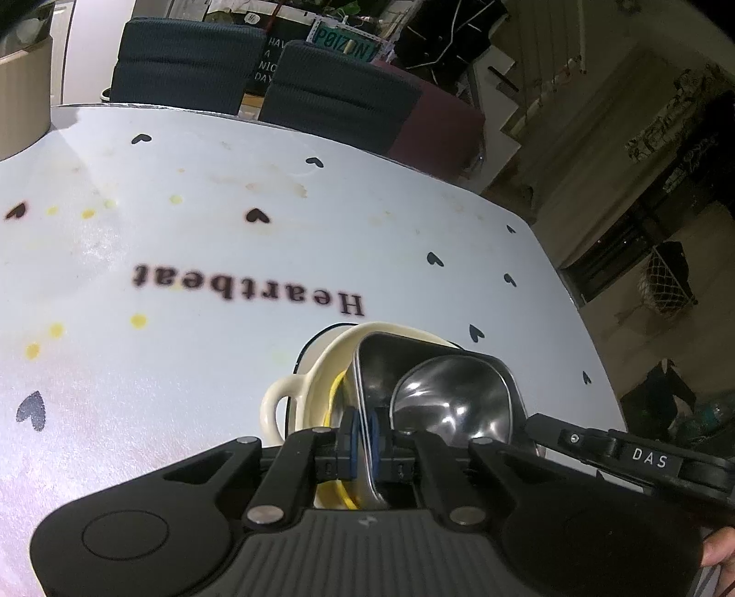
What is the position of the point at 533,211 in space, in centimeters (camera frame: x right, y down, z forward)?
(144.3, -108.1, 259.2)

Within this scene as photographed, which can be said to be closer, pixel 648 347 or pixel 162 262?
pixel 162 262

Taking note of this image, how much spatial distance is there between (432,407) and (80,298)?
11.31 inches

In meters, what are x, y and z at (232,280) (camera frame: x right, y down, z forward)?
(-0.121, -0.050, 0.292)

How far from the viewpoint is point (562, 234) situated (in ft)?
7.681

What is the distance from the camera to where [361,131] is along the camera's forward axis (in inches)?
32.72

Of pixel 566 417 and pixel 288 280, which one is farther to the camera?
pixel 566 417

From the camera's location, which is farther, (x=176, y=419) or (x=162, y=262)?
(x=162, y=262)

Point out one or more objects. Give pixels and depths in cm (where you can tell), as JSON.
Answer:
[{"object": "cream handled dish", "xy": [312, 392]}, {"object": "steel bowl", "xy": [440, 394], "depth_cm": 20.1}]

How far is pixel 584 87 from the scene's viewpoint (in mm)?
1595

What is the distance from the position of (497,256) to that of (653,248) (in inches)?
59.24

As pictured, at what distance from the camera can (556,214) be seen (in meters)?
2.383

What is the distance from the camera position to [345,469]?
0.316 ft

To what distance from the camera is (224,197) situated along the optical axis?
34.2 centimetres

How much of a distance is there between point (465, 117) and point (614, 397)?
5.969 ft

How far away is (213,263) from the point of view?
29.2cm

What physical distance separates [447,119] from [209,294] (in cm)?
193.1

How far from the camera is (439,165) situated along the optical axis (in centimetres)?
195.5
